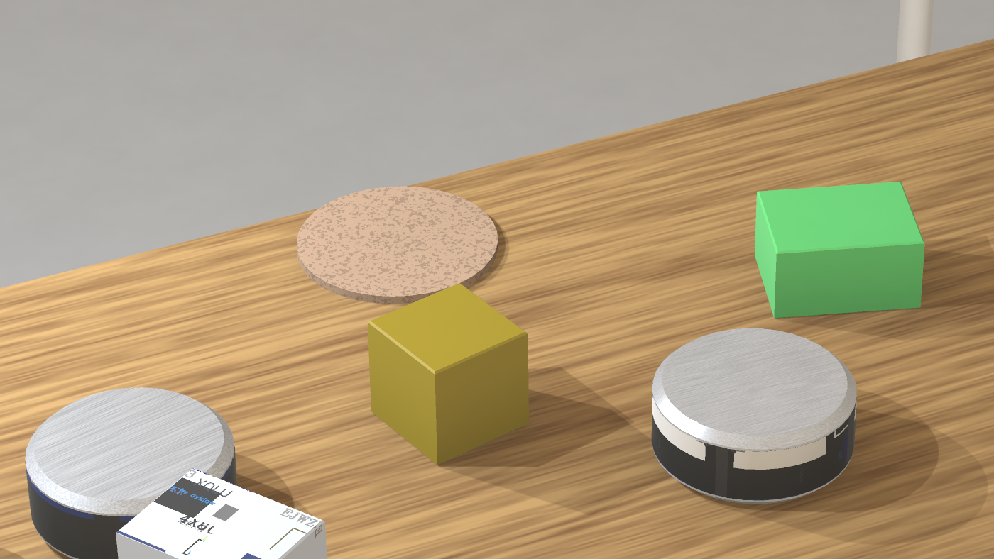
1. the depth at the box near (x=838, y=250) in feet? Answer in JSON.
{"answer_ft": 5}
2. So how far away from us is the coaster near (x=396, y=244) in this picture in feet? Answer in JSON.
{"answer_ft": 5}
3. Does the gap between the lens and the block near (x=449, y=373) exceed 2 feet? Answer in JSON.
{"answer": true}
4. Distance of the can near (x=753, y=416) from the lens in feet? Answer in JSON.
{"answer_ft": 5}
